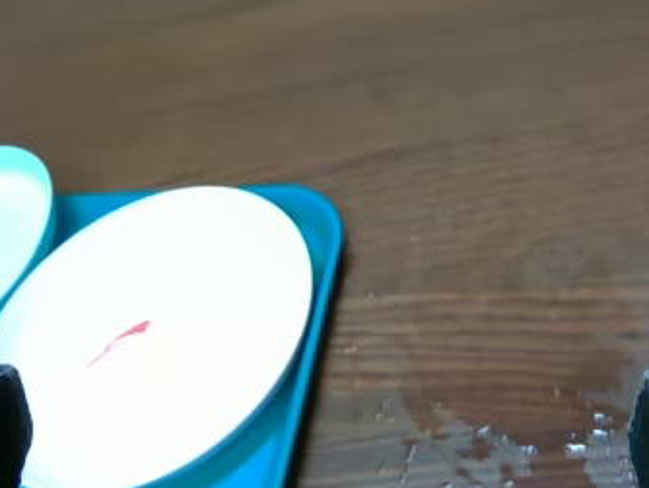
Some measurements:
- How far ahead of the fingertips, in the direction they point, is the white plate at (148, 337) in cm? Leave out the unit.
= 19.9
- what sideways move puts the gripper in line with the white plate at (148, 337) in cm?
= left 9.8
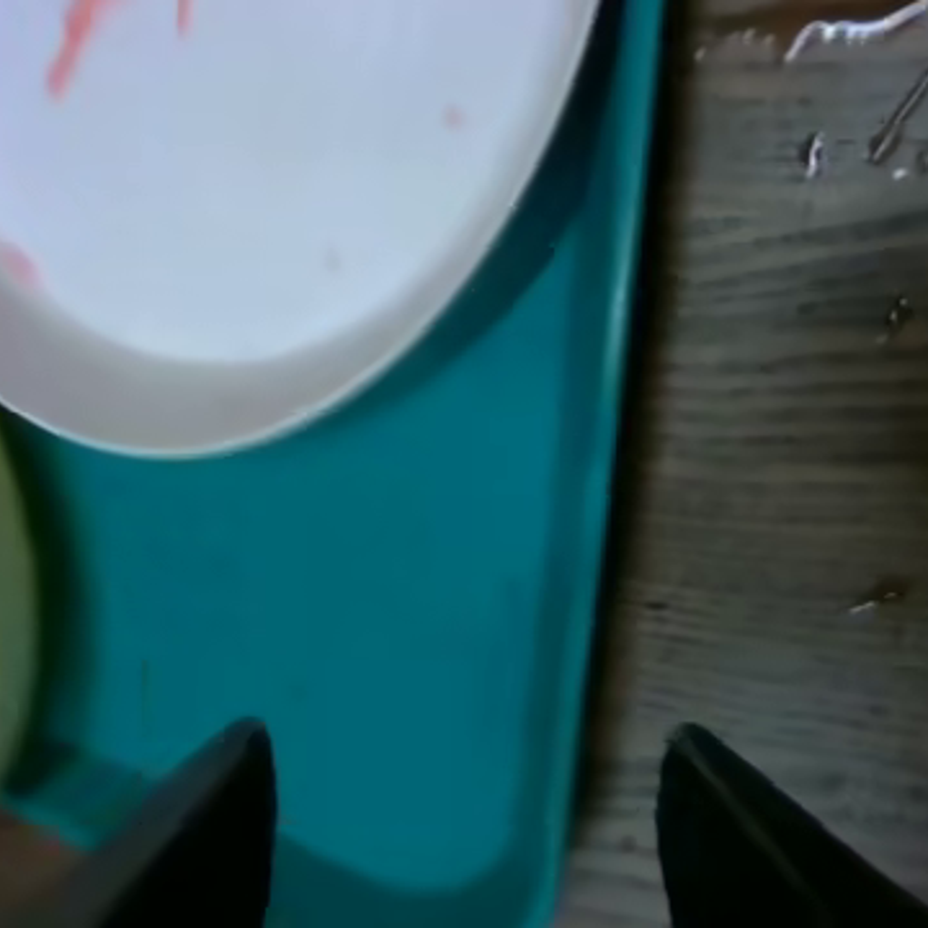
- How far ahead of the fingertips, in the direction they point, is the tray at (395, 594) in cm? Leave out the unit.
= 6.5
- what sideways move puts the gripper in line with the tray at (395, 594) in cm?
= left 1.4
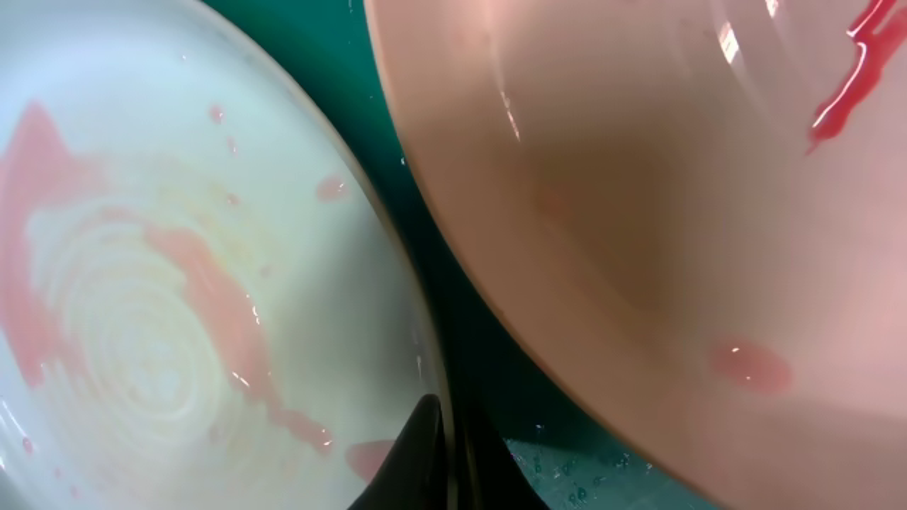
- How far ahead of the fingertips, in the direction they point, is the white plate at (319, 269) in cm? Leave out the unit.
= 1.8
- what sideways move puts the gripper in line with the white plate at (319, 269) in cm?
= left 2.8
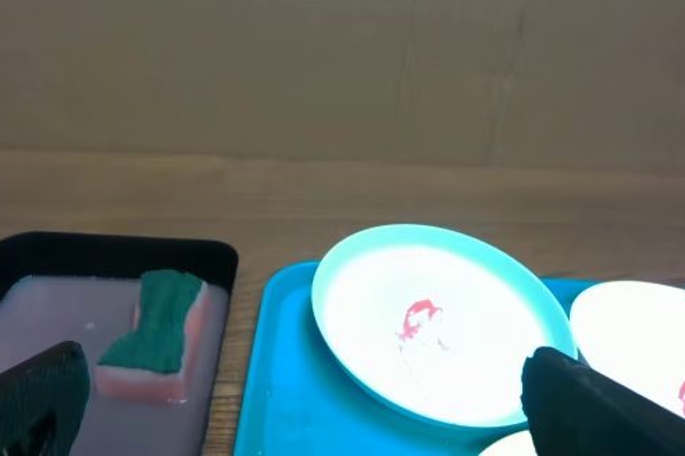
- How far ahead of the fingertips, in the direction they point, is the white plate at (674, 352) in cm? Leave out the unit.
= 18.2
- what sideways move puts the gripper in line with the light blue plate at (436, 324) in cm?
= right 9.8
